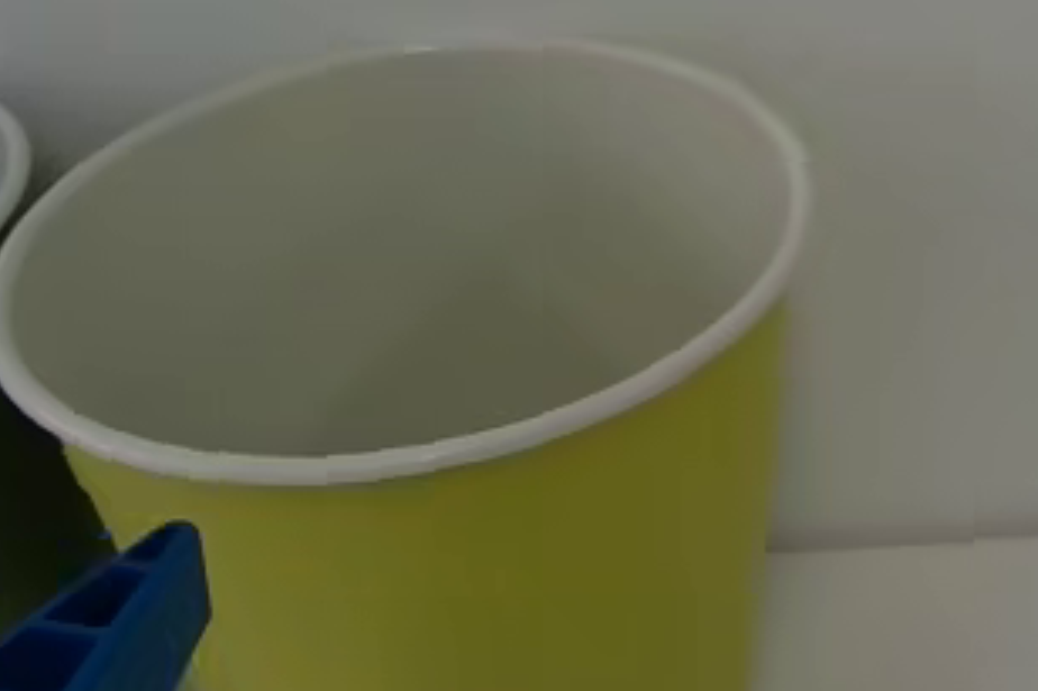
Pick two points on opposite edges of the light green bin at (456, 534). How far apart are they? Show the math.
Real size ≈ 17.3 cm
Edges: (71, 470), (761, 543)
Apparent size = √((761 − 71)² + (543 − 470)²) = 694 px
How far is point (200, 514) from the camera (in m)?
0.27
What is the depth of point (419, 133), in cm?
42.7
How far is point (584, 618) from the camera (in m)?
0.31
